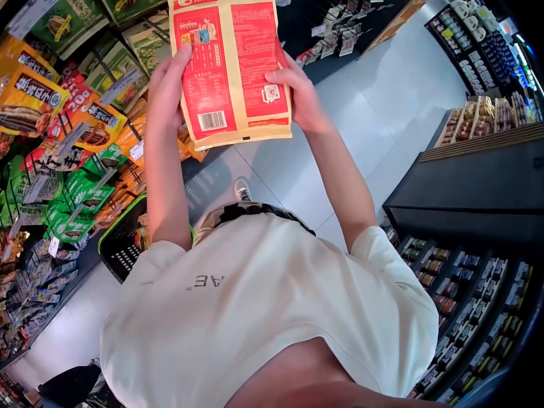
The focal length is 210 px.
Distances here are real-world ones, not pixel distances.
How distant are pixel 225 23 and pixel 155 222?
31.3cm

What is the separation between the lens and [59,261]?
0.825 metres

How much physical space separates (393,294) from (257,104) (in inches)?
11.35

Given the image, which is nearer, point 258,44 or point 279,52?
point 258,44

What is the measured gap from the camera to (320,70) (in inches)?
51.60

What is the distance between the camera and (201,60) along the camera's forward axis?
20.1 cm

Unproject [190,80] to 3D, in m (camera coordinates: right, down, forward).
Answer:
(-0.097, -0.155, 0.212)

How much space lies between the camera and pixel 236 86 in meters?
0.224

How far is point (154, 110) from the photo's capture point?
213 mm

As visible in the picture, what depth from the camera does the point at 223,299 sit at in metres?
0.187

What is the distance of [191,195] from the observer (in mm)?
1296

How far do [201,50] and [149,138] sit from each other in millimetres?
136

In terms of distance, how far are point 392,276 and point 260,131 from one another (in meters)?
0.268

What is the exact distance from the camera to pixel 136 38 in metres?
0.313

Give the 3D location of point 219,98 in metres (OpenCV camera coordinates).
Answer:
(-0.063, -0.133, 0.232)

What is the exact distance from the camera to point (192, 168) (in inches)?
48.47

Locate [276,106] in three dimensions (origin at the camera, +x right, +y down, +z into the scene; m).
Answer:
(0.008, -0.125, 0.251)

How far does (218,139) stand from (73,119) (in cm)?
45.2

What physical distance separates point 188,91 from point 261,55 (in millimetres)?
104
